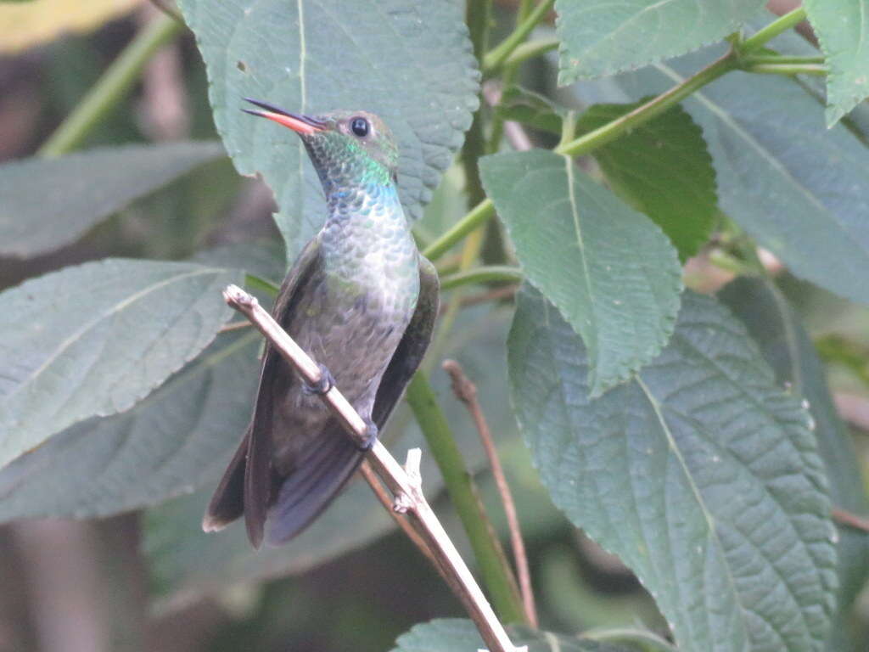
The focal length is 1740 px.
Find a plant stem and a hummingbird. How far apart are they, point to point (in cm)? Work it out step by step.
Plant stem: at (589, 145), depth ≈ 32.4 cm
Hummingbird: at (334, 328), depth ≈ 33.0 cm
Offset in the image plane ≈ 5.9 cm
Depth offset = 33.0 - 32.4 = 0.6 cm
Straight-line distance = √(offset in the image plane² + depth offset²) = √(5.9² + 0.6²) = 5.9 cm
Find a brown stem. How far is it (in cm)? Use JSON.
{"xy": [504, 487], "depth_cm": 35.9}
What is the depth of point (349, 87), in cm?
30.8
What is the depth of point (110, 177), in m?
0.43
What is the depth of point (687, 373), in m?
0.34
